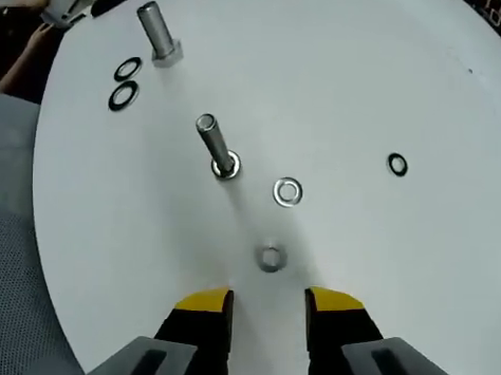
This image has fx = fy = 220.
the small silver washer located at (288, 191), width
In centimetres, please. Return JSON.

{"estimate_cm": 1.9}

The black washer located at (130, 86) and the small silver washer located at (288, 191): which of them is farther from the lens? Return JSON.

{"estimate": "black washer"}

